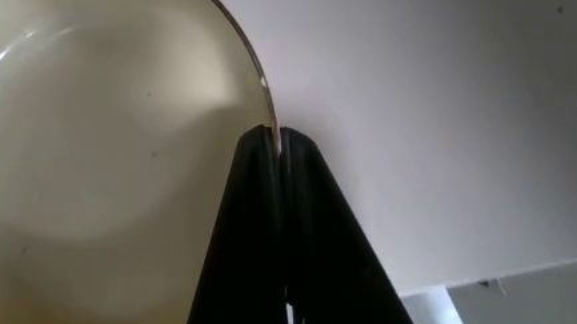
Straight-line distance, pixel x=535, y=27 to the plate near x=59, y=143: 18.2cm.
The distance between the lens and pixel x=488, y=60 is 16.6cm.
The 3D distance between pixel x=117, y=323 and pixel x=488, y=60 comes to 16.6cm.
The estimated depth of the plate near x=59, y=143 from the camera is 16.1cm.
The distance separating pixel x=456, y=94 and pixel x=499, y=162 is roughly 2.8cm.
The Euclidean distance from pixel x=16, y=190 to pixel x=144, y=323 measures 7.2cm.
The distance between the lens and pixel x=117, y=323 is 15.5cm.
